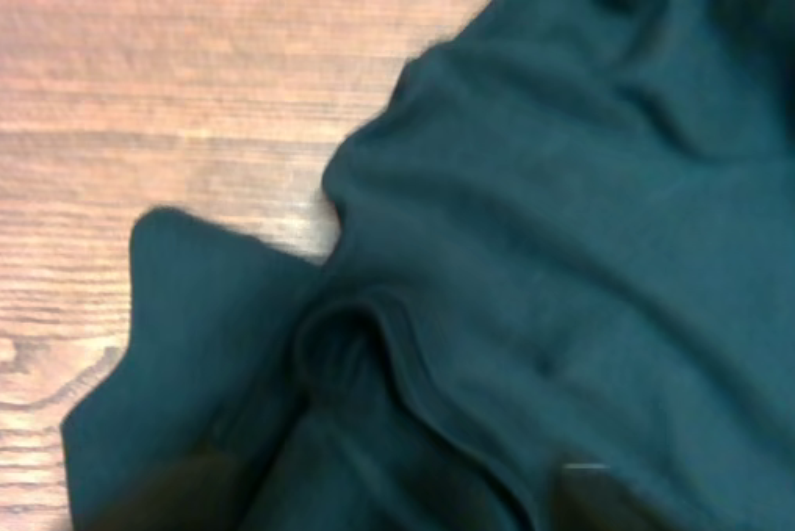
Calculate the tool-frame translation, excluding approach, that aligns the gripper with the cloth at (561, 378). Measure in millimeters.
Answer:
67mm right, 46mm down
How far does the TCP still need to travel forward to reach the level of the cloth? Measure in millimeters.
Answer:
88mm
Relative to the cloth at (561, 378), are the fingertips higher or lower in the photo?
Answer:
lower
